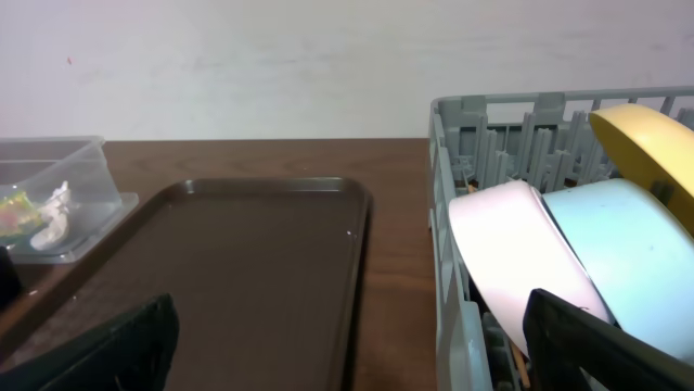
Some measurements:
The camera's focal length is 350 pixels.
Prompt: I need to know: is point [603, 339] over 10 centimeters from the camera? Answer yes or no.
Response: no

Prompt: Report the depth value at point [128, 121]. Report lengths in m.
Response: 0.704 meters

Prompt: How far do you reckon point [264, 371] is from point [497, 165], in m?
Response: 0.347 meters

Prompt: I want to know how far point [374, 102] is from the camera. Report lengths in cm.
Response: 57.9 centimeters

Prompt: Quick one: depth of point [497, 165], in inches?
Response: 17.1 inches

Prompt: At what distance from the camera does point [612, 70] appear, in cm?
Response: 48.6 centimeters

